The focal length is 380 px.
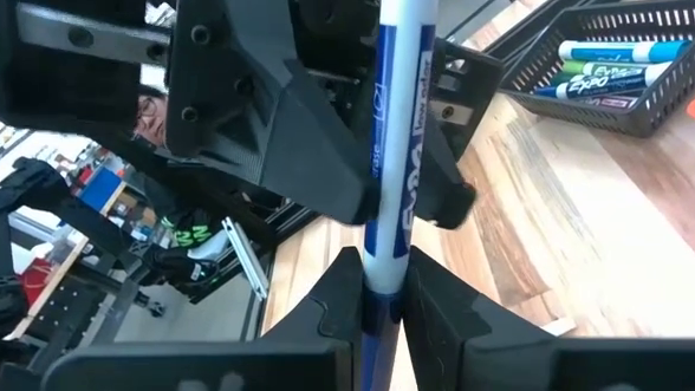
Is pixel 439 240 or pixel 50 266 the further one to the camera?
pixel 50 266

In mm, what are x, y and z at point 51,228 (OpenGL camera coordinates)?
(-2302, -257, -2920)

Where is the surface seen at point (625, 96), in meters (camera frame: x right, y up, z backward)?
(0.235, 0.084, -0.323)

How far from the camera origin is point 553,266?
12.18 inches

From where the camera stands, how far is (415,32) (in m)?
0.066

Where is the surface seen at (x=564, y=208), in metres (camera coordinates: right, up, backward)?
(0.187, -0.011, -0.331)

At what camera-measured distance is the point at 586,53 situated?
373 millimetres

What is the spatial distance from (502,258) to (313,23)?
0.284 meters

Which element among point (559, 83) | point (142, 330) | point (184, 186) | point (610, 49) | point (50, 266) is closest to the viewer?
point (610, 49)

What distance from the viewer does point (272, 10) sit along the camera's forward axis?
107 mm

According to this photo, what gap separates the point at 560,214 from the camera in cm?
33.1

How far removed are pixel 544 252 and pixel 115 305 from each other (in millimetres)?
3586

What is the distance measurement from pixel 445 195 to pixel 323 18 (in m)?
0.088

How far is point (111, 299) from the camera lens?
310.7cm

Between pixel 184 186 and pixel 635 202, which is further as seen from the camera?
pixel 184 186

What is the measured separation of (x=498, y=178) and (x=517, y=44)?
0.219 metres

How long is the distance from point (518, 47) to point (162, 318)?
3.507 m

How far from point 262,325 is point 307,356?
0.586 m

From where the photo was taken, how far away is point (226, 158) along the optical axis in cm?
11.7

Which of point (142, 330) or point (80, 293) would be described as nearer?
point (80, 293)

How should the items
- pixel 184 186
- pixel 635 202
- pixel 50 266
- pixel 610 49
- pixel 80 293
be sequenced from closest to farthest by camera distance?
pixel 635 202 → pixel 610 49 → pixel 184 186 → pixel 50 266 → pixel 80 293

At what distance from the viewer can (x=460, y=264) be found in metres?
0.379

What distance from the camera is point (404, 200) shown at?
8.0cm
